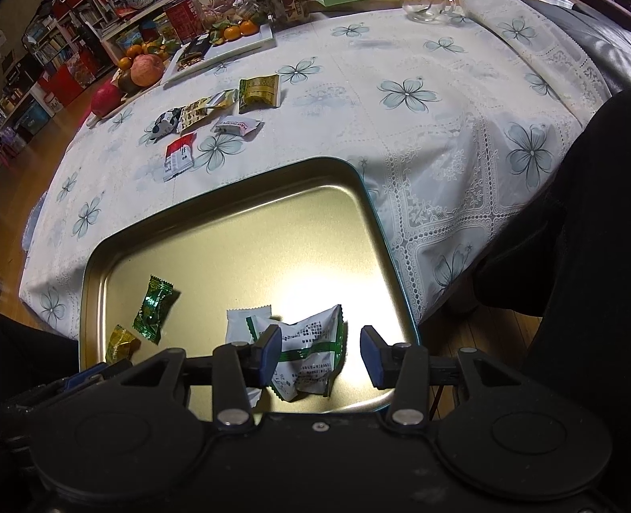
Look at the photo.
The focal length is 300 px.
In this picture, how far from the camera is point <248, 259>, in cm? 25.6 cm.
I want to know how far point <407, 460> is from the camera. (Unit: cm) 4.3 cm.
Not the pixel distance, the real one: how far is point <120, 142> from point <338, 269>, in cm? 48.4 cm.
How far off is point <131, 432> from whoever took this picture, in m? 0.044 m.
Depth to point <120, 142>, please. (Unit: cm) 43.5 cm.
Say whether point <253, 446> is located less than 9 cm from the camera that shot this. Yes.
